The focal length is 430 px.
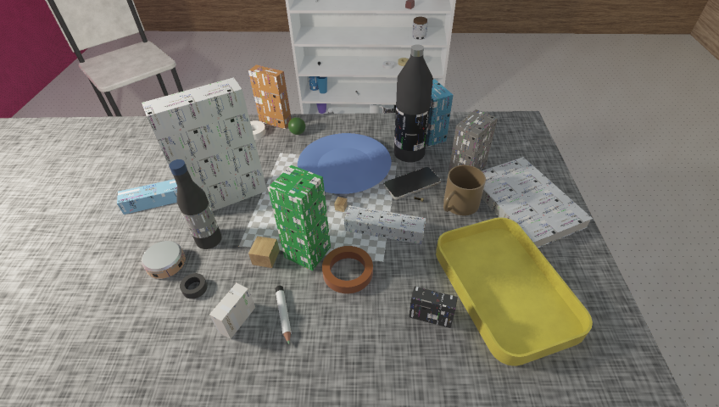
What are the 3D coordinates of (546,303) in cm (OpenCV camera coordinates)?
(37.8, 20.1, 86.3)

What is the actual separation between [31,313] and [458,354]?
2.833 ft

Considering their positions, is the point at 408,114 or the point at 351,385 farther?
the point at 408,114

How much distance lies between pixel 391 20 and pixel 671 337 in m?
2.07

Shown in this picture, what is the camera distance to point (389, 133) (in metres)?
1.28

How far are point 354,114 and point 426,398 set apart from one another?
88.1 centimetres

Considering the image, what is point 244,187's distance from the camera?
107.2 centimetres

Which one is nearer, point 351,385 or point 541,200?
point 351,385

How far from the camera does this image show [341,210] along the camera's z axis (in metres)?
1.06

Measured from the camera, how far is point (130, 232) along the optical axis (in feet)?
3.37

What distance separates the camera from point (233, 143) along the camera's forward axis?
97.6cm

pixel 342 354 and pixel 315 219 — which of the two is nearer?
pixel 342 354

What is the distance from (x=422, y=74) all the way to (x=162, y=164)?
2.486ft

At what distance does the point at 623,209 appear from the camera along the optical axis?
7.257 feet

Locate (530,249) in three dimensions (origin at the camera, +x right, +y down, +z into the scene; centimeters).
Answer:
(37.6, 10.2, 93.9)

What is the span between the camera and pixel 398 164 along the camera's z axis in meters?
1.18

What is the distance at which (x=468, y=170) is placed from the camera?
1046 millimetres
